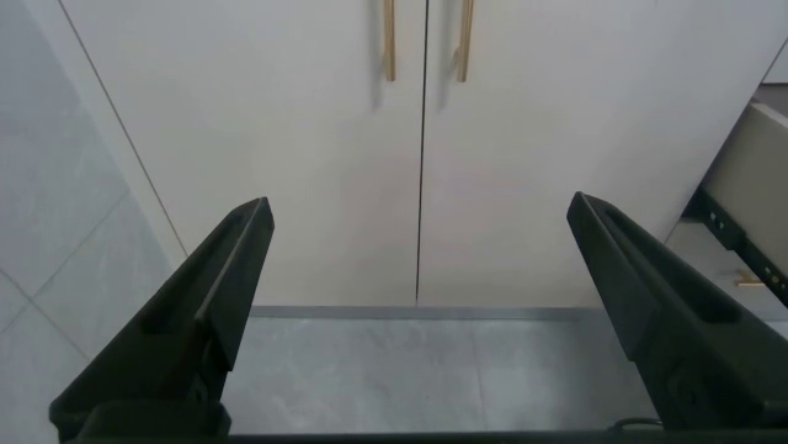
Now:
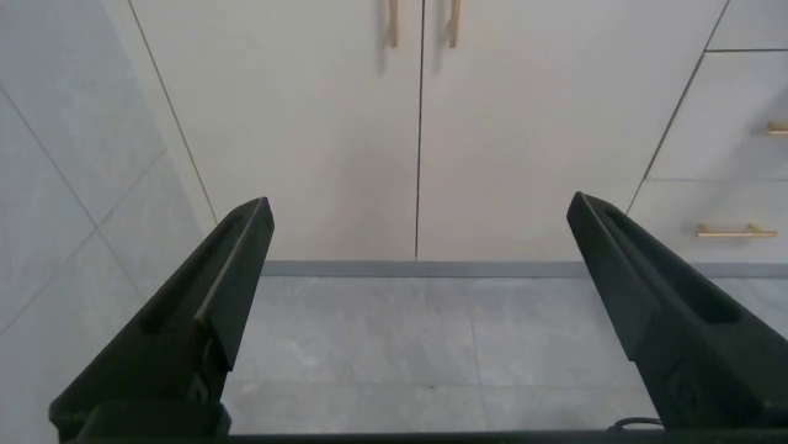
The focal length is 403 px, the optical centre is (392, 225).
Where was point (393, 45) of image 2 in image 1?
[390, 78]
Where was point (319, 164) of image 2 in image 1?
[305, 209]
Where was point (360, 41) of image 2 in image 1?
[350, 74]
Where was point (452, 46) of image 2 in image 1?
[460, 80]
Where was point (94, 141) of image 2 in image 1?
[27, 196]
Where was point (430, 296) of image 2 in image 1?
[432, 343]
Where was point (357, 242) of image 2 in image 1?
[351, 289]
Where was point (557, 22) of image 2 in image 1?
[586, 53]
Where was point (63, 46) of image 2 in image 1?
out of view
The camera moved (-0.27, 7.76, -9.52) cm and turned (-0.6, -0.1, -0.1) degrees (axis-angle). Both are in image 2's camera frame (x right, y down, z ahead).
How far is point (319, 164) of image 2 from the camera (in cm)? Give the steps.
In image 1: (305, 209)
Lens distortion: small
Corrected for the turn = (305, 209) rotated by (0.6, 0.1, 0.1) degrees = (306, 205)
Disparity in y = 205 − 164 = 41 px
Pixels from centre = 205 − 225 = -20 px
Depth = (focal length × move down − pixels from centre × move ahead) / disparity = (403 × 7.76 − (-20) × (-9.52)) / 41 = (3127.28 − 190.4) / 41 = 2936.88 / 41 = 71.6 cm
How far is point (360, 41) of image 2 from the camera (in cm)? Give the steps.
In image 1: (350, 74)
Lens distortion: small
Corrected for the turn = (350, 74) rotated by (0.6, 0.1, 0.1) degrees = (351, 69)
Disparity in y = 69 − 41 = 28 px
Pixels from centre = 69 − 225 = -156 px
Depth = (focal length × move down − pixels from centre × move ahead) / disparity = (403 × 7.76 − (-156) × (-9.52)) / 28 = (3127.28 − 1485.12) / 28 = 1642.16 / 28 = 58.6 cm
